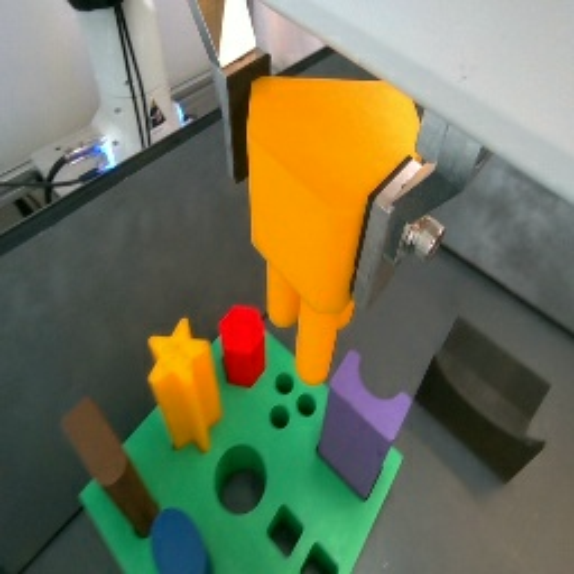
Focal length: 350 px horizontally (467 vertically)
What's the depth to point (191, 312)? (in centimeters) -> 45.0cm
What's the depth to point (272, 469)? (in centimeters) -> 35.4cm
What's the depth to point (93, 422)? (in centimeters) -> 26.9cm
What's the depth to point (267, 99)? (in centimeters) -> 13.5cm
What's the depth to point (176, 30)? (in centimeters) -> 91.8cm
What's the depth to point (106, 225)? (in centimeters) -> 39.4cm
